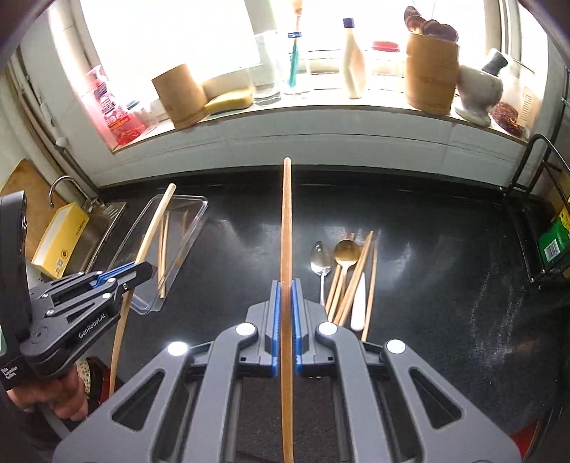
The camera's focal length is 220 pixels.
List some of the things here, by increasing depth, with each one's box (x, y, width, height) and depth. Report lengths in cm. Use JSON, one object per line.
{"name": "white bottle", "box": [340, 18, 27, 81], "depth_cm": 27.2}
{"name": "white handled knife", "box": [350, 272, 16, 60], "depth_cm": 27.2}
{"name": "metal spoon", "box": [328, 240, 34, 82], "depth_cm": 32.7}
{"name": "clear drinking glass", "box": [282, 31, 30, 63], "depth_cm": 32.7}
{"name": "clear drinking glass", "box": [248, 30, 33, 75], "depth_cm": 34.3}
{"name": "wooden utensil holder", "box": [152, 64, 55, 65], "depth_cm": 34.5}
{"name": "yellow sponge", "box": [205, 88, 48, 27], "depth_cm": 35.1}
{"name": "metal spoon", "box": [311, 241, 22, 65], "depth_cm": 35.2}
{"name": "clear plastic tray", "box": [109, 194, 99, 121], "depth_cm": 47.5}

